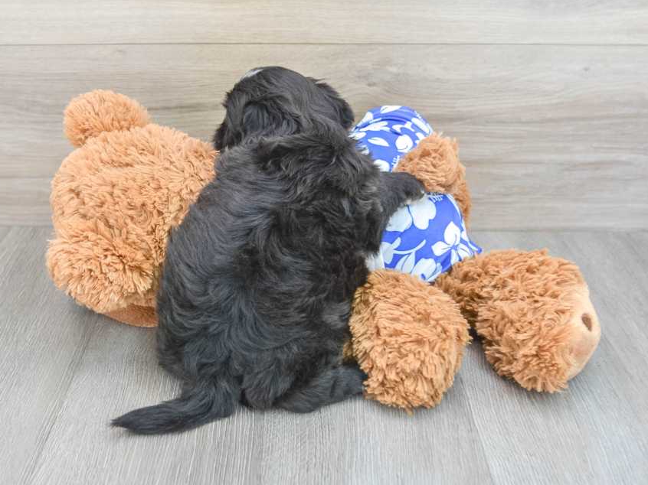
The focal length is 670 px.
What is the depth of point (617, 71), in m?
0.654
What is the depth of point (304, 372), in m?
0.496
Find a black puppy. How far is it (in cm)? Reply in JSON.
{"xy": [272, 257], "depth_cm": 47.6}
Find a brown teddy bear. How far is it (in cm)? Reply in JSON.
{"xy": [387, 308], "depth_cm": 50.3}
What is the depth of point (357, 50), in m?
0.649
